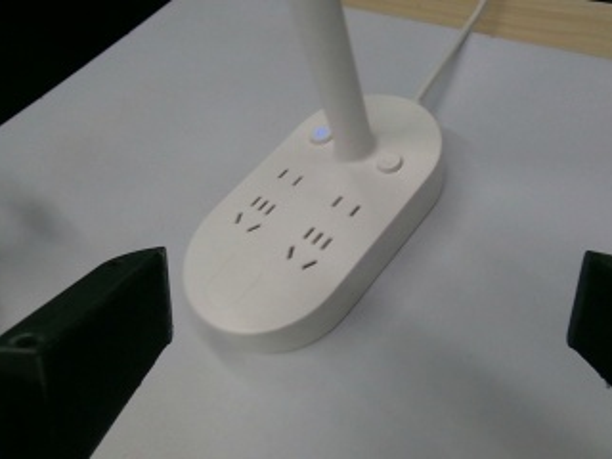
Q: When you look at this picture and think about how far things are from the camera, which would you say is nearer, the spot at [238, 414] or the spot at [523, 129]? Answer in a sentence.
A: The spot at [238, 414] is nearer.
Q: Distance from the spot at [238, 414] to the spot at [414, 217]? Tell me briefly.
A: About 5.5 inches, straight-line.
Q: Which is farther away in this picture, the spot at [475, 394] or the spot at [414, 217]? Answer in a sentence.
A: The spot at [414, 217] is the more distant one.
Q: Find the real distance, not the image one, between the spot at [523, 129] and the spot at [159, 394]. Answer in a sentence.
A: My estimate is 10.6 inches.
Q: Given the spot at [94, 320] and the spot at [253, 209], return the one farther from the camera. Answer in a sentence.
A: My answer is the spot at [253, 209].
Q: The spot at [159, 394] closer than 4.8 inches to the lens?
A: No
